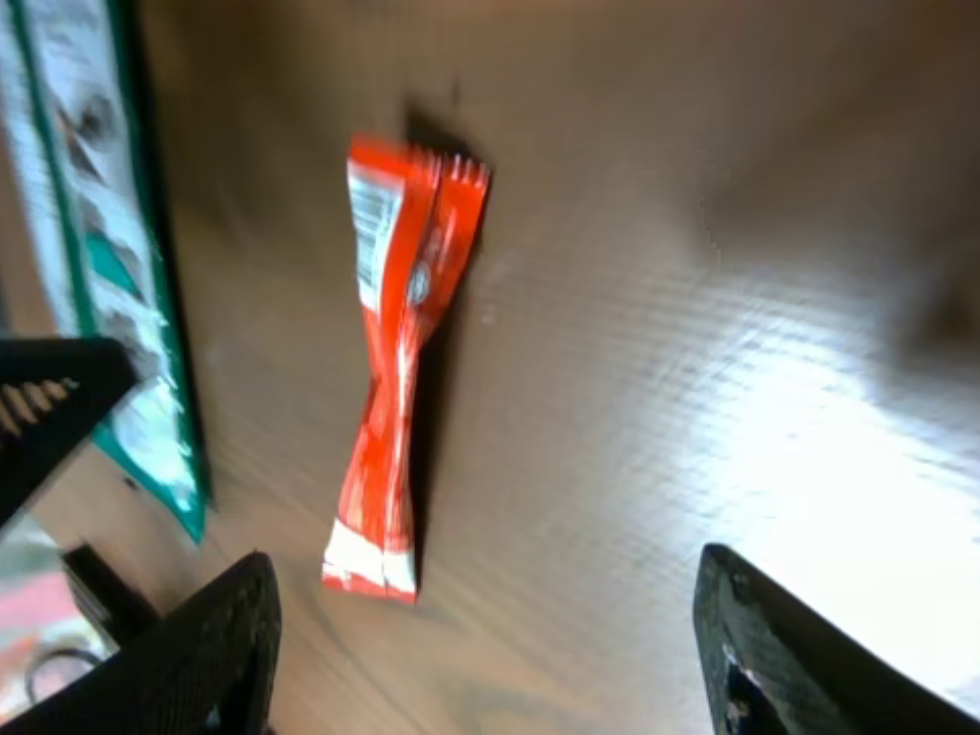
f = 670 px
Per the wrist feed, pointing the jaws at the barcode @ (374, 190) needs a move up.
Ignoring sideways offset, the barcode @ (374, 190) is ahead of the fingertips along the gripper's axis by 8.3 cm.
In the tool frame, the packet @ (415, 186) is offset from the fingertips by 1.4 cm to the left, 4.5 cm up and 8.2 cm forward.
To line the gripper up with the barcode @ (374, 190), it needs to move 2.4 cm to the left.
